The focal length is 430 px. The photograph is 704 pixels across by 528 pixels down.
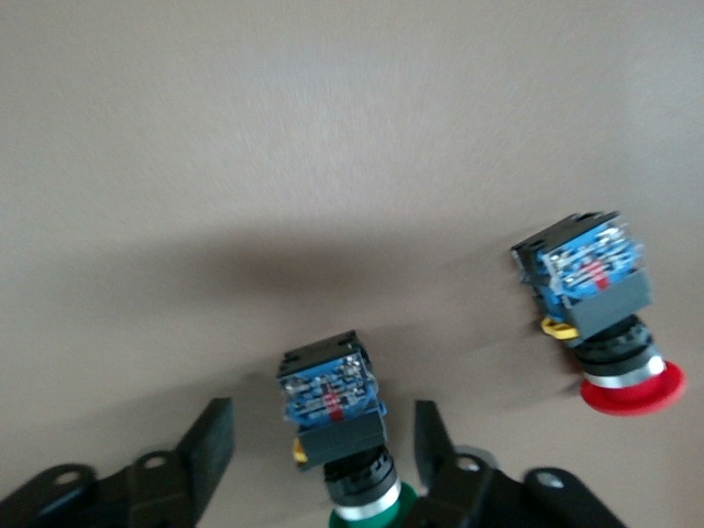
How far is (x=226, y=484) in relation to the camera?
189mm

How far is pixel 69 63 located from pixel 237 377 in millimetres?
140

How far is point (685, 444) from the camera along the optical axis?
20.7 centimetres

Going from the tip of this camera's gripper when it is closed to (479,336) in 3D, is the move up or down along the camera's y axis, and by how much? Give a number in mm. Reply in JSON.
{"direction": "up", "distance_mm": 28}

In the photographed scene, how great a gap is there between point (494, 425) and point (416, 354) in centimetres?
5.1

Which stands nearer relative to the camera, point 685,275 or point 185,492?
point 185,492

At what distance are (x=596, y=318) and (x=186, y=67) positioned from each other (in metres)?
0.186

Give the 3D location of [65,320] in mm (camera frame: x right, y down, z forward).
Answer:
(-119, 23, 173)

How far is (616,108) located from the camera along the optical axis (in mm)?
181

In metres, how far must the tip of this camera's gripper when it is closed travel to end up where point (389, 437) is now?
0.044

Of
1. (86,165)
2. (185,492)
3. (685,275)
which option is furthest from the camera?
(685,275)

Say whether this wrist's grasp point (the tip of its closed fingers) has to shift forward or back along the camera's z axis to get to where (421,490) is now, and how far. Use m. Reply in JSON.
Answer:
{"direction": "forward", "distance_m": 0.034}

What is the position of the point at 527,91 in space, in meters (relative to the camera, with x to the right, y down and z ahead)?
(0.072, -0.073, 0.177)

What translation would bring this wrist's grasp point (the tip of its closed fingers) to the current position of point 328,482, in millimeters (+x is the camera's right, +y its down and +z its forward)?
(0, 26, 3)

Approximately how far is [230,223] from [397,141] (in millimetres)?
76

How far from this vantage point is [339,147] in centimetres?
17.3

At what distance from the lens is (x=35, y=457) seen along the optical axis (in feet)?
0.589

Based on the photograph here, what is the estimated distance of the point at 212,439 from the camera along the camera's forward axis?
5.32 inches

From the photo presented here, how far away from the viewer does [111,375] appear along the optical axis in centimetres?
17.8

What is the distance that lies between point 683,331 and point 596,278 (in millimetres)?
77

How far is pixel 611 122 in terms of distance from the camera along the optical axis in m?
0.181

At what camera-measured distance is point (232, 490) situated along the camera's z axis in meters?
0.190

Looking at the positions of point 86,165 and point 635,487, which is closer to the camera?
point 86,165

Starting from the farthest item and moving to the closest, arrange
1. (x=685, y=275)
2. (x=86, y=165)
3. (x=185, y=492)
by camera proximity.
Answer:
(x=685, y=275) > (x=86, y=165) > (x=185, y=492)

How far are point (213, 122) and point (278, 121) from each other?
0.025 metres

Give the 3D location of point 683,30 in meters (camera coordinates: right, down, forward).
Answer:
(0.139, -0.099, 0.178)

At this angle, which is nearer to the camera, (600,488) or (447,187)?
(447,187)
